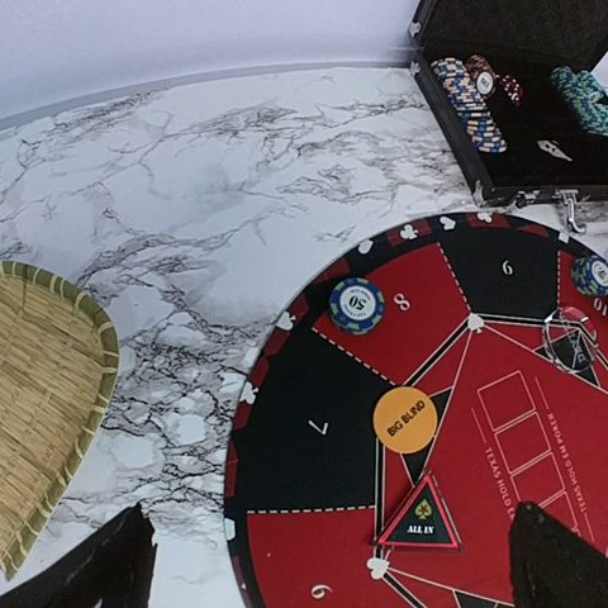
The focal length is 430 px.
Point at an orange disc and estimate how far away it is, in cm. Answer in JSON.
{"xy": [404, 418], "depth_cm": 30.1}
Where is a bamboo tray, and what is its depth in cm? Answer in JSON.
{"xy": [1, 405], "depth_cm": 25.4}
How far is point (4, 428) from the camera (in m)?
0.248
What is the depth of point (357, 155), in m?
0.382
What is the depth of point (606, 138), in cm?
43.0
